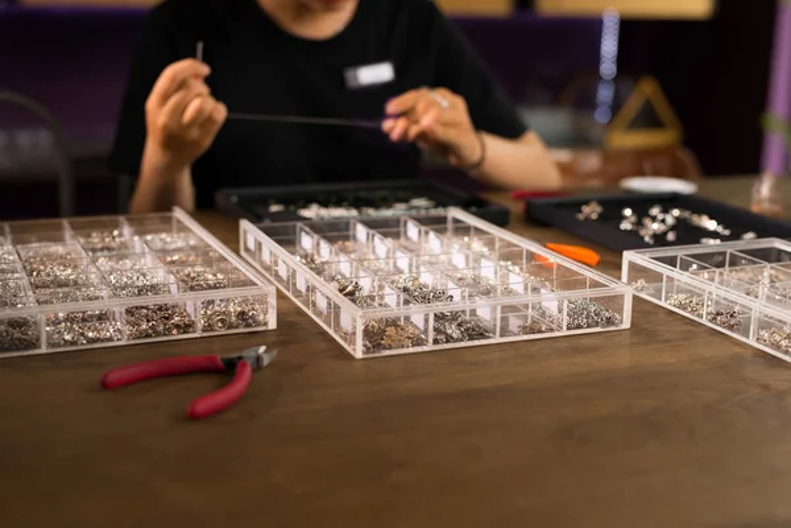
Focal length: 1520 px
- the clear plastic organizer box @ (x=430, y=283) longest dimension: 0.31 meters
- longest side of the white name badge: 0.06 meters
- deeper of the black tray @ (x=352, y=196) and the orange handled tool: The black tray
